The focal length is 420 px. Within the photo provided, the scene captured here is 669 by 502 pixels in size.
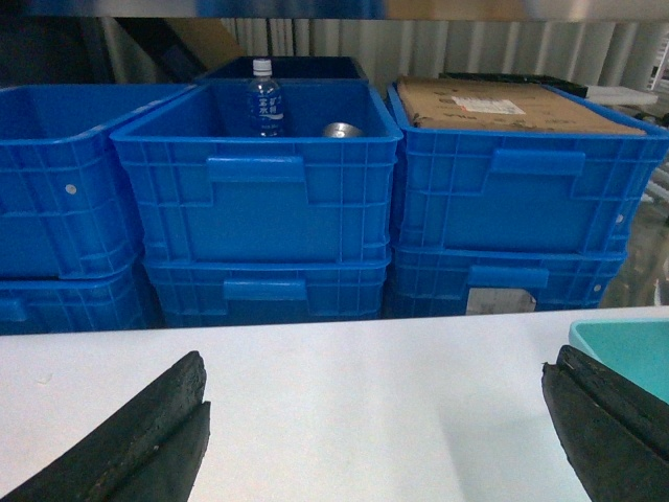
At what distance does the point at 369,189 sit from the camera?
481mm

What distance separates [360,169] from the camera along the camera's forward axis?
46.6 cm

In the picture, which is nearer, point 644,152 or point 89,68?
point 644,152

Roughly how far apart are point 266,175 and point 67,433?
306 mm

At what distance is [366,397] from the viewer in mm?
415

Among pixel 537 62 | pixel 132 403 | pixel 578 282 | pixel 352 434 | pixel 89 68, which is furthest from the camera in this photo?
pixel 537 62

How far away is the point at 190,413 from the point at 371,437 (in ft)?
1.035

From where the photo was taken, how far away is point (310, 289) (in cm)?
54.5

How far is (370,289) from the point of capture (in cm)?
55.0

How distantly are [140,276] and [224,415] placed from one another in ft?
0.808

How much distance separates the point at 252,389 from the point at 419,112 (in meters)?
0.400

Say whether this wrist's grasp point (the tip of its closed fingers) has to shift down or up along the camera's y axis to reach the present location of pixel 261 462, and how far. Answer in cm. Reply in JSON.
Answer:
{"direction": "down", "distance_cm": 14.5}

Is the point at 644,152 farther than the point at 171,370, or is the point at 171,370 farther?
the point at 644,152

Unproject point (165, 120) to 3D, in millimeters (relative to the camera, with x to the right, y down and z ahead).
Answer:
(-238, -189, 560)

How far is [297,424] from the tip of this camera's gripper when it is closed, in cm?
31.9

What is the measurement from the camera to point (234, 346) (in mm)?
474

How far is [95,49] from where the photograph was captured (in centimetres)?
96.4

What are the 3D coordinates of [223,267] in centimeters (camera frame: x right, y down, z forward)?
(-14.9, 0.5, 52.0)

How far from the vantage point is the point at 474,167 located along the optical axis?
50.5 cm

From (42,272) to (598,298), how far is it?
28.43 inches

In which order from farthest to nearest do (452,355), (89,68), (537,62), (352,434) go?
(537,62) > (89,68) > (452,355) > (352,434)

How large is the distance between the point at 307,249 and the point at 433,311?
0.215 meters

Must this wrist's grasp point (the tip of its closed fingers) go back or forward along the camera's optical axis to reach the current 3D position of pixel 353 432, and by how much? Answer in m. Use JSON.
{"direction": "forward", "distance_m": 0.280}

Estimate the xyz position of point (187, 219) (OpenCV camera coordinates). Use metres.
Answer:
(-0.184, -0.051, 0.494)

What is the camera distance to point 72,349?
46.9 cm

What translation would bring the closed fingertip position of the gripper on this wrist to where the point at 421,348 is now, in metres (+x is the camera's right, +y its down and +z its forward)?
(0.077, 0.074, 0.374)
